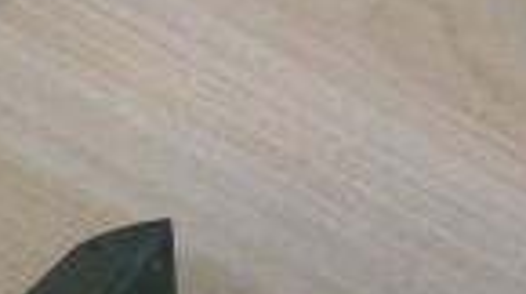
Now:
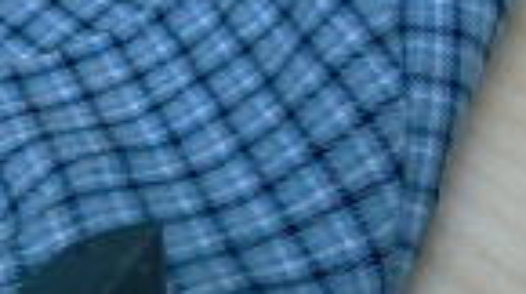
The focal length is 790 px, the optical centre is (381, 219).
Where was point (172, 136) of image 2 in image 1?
out of view
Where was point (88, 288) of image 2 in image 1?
on the gripper
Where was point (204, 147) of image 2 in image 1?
out of view
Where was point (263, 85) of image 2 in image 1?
out of view
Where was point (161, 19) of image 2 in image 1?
out of view
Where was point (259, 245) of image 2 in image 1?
out of view
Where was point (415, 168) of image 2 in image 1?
out of view
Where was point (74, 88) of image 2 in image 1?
out of view
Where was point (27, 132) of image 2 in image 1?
out of view
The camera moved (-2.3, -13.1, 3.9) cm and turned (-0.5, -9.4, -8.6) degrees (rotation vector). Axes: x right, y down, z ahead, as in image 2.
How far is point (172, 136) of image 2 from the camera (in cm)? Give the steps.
Match in image 1: out of view, so can't triangulate
Depth ≈ 15.3 cm
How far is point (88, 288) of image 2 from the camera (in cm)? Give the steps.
Match in image 1: it moves with the camera, so can't triangulate
Depth ≈ 7.8 cm
